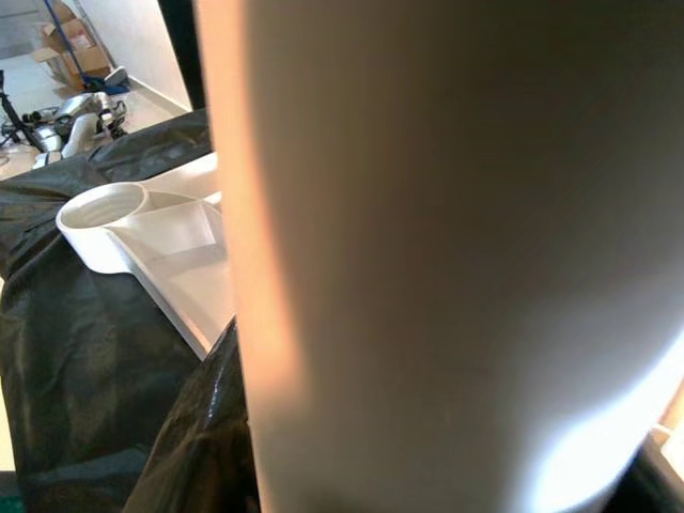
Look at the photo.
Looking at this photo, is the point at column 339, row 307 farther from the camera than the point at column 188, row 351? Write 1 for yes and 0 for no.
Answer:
0
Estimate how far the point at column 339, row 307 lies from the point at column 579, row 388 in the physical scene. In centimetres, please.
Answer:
3.1cm
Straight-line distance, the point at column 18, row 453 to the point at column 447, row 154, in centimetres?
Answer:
23.6cm
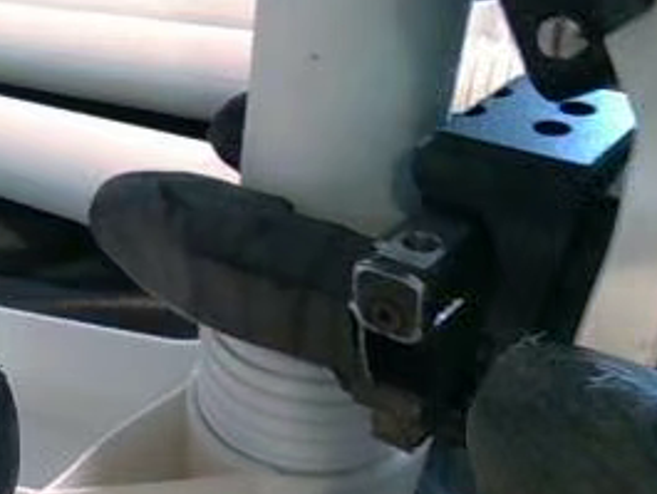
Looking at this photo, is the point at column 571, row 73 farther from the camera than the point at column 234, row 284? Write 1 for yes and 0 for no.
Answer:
0
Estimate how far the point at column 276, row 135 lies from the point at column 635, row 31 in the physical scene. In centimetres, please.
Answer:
7.1cm
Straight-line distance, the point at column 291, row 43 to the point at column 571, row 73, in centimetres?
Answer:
5.3cm
